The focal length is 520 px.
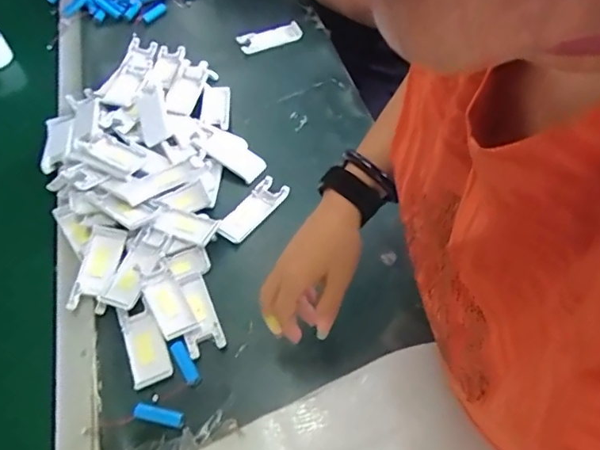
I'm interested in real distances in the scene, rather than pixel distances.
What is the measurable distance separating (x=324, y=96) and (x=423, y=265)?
0.506m

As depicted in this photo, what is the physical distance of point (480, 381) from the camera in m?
0.277

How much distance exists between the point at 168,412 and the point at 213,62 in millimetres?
560

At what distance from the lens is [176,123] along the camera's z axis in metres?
0.752

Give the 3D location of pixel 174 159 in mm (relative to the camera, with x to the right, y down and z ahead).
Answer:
(-165, -86, 711)

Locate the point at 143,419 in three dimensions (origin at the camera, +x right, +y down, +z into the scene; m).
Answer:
(-0.153, 0.192, 0.522)

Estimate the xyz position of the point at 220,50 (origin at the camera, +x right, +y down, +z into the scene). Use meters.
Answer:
(-0.129, -0.288, 0.884)

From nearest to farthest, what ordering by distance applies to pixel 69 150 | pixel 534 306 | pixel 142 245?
pixel 534 306 < pixel 142 245 < pixel 69 150

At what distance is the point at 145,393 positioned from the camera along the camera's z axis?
21.21 inches

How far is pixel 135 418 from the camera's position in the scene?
521 millimetres

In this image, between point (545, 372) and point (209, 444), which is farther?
point (209, 444)

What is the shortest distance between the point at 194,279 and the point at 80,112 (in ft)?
1.109

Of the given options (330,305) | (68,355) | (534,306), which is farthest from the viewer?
(68,355)

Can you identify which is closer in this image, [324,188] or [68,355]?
[324,188]

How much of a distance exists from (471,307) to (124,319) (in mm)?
426

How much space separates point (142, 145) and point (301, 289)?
0.379m

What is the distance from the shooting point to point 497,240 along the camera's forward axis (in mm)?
242

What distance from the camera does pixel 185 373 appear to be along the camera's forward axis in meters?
0.547

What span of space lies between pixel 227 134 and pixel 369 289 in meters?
0.305

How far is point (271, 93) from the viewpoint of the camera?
32.43 inches

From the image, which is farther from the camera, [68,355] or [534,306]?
[68,355]

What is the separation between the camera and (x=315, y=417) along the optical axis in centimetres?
49.1

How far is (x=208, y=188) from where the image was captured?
27.49 inches
